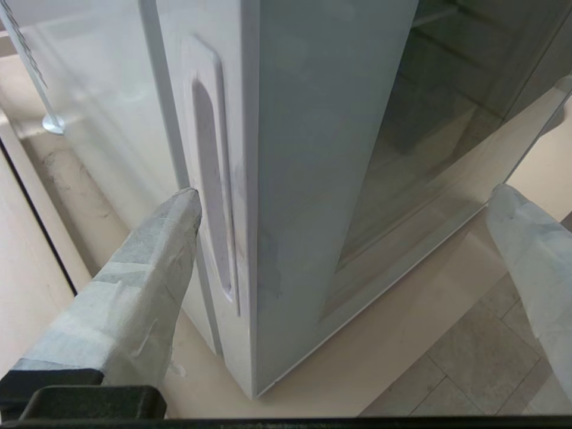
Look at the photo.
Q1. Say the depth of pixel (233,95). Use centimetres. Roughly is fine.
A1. 11

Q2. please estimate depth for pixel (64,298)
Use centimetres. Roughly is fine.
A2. 37

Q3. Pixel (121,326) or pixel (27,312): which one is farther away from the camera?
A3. pixel (27,312)

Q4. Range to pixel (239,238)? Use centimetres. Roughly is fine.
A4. 16

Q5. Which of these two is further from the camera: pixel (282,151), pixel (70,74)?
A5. pixel (70,74)

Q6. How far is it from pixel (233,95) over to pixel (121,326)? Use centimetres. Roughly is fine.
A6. 6

